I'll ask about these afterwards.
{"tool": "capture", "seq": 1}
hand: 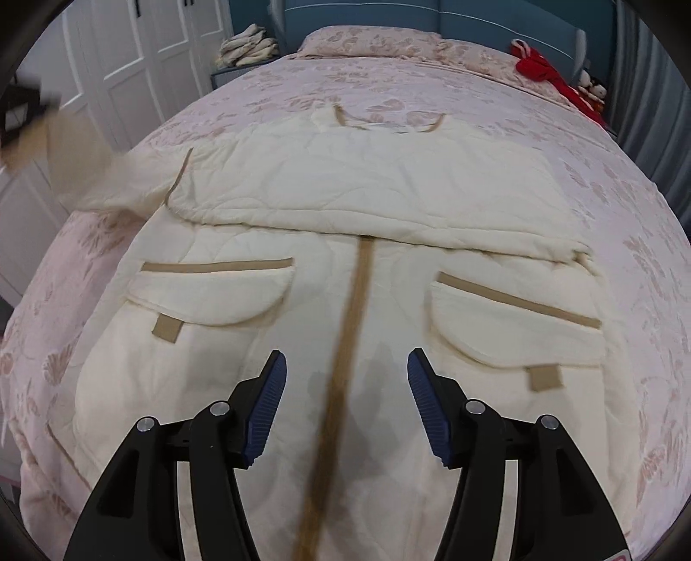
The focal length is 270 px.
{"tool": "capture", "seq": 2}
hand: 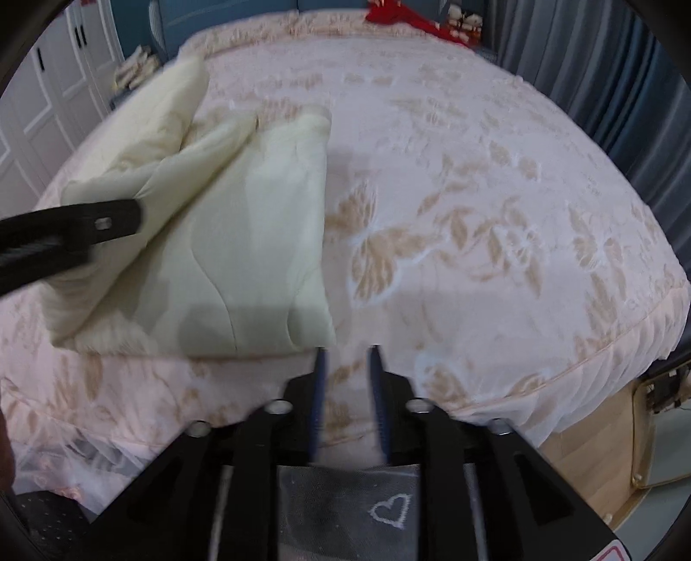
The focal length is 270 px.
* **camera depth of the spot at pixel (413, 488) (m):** 0.119
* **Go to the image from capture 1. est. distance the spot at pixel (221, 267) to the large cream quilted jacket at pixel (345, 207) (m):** 0.122
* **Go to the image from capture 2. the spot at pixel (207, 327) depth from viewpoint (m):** 0.158
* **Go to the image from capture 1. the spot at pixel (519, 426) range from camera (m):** 0.066
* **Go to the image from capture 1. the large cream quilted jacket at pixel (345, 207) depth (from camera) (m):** 0.238
